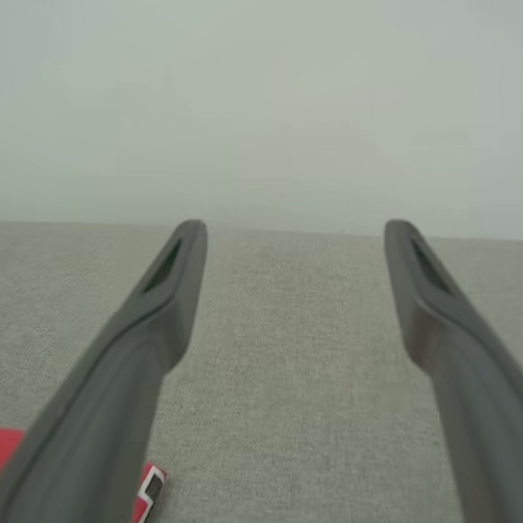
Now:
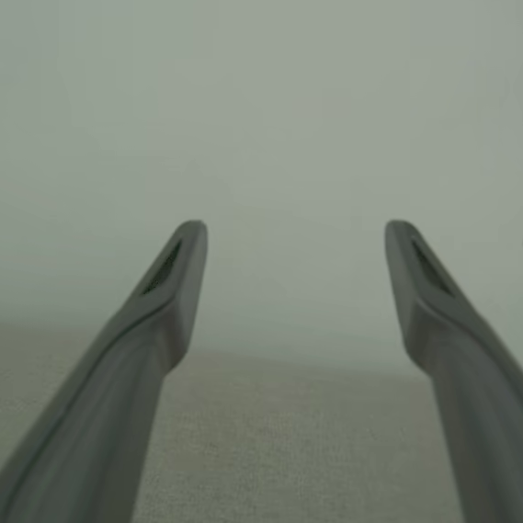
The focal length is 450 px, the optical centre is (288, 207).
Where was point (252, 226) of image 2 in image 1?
[297, 117]
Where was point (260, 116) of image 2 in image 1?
[295, 0]
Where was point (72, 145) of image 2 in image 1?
[115, 55]
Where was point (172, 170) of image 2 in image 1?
[214, 69]
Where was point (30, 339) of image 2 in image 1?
[109, 230]
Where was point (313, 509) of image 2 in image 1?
[388, 328]
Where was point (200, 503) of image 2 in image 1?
[287, 328]
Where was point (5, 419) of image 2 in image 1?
[105, 284]
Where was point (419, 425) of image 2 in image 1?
[478, 268]
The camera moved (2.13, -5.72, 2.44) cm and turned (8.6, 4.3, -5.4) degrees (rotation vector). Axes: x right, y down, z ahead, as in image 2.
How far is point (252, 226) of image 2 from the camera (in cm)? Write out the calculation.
Match in image 1: (297, 117)
Lens distortion: small
Without the rotation = (297, 117) rotated by (-8.6, -4.3, 5.4) degrees = (268, 185)
Disparity in y = 185 - 226 = -41 px
Pixels from centre = 185 - 207 = -22 px
Depth = (focal length × move down - pixels from centre × move ahead) / disparity = (450 × (-5.72) - (-22) × 2.44) / (-41) = (-2574 - (-53.68)) / (-41) = -2520.32 / (-41) = 61.5 cm
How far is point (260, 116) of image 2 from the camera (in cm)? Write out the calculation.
Match in image 1: (295, 0)
Lens distortion: small
Without the rotation = (295, 0) rotated by (-8.6, -4.3, 5.4) degrees = (277, 77)
Disparity in y = 77 - 116 = -39 px
Pixels from centre = 77 - 207 = -130 px
Depth = (focal length × move down - pixels from centre × move ahead) / disparity = (450 × (-5.72) - (-130) × 2.44) / (-39) = (-2574 - (-317.2)) / (-39) = -2256.8 / (-39) = 57.9 cm
